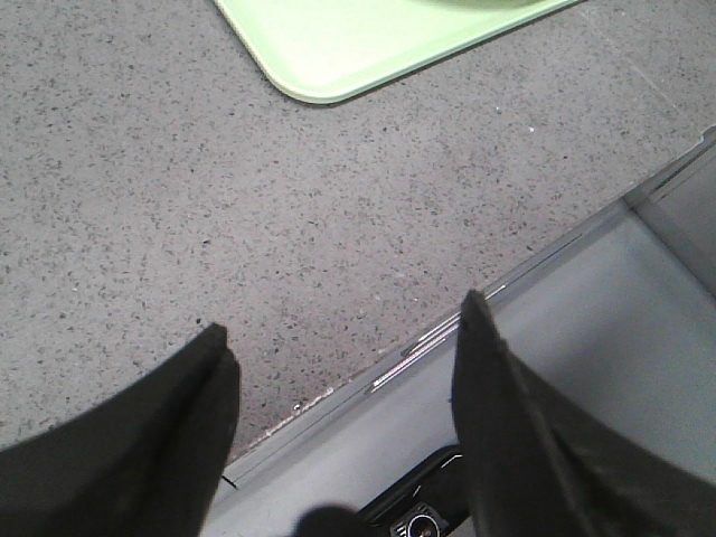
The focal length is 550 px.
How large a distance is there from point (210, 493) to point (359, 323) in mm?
174

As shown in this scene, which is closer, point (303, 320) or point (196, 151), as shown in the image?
point (303, 320)

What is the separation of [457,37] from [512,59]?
0.042 meters

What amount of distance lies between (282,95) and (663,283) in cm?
105.8

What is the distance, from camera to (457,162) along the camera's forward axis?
1.087 ft

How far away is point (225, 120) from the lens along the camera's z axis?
1.043 feet

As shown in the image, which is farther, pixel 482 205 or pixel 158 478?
pixel 482 205

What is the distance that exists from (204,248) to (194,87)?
10.5 centimetres

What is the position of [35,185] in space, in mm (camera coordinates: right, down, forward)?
(-165, -30, 283)

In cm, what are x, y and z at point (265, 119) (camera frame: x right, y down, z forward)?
(-5.5, -7.3, 32.2)

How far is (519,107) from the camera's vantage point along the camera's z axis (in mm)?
358

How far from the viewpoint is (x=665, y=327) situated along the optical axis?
1.094 meters

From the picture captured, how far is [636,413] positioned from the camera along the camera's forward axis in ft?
3.345

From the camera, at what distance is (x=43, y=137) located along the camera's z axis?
29.5cm

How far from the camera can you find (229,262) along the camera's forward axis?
282 mm

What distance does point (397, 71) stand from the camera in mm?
343

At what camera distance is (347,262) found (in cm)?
29.2

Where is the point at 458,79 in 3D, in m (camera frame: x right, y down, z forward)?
(0.065, -0.107, 0.360)

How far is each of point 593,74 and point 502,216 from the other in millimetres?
142

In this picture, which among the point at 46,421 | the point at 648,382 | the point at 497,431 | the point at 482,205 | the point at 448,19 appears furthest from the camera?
the point at 648,382

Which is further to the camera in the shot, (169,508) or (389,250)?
(389,250)

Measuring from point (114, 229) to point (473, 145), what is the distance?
0.210 metres

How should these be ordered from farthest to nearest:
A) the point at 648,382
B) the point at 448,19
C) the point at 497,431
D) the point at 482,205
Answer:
the point at 648,382, the point at 448,19, the point at 482,205, the point at 497,431
